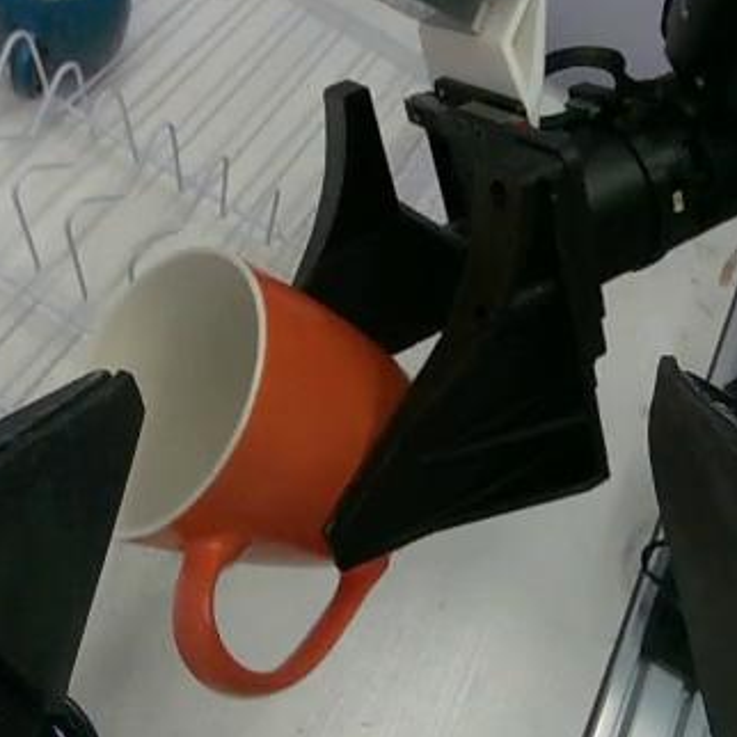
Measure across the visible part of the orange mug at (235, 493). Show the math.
Real size: about 10.8 cm
Edge pixels: (213, 691), (261, 270)
Size in the image = sqrt((261 - 213)^2 + (691 - 270)^2) = 424 px
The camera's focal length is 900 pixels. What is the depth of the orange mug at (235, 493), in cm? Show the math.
Depth = focal length * real size / size in the image = 900 * 10.8 / 424 = 22.9 cm
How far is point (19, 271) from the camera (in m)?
0.490
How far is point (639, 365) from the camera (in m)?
0.596
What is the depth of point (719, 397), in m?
0.127
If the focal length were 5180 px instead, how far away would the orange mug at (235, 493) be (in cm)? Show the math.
Depth = focal length * real size / size in the image = 5180 * 10.8 / 424 = 131.9 cm
